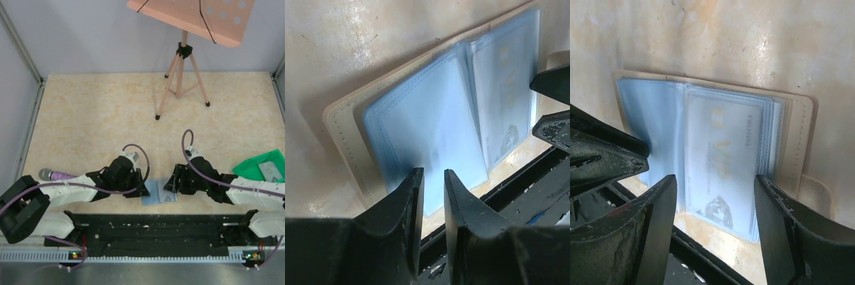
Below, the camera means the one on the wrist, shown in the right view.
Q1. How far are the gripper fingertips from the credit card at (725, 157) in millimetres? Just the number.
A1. 19

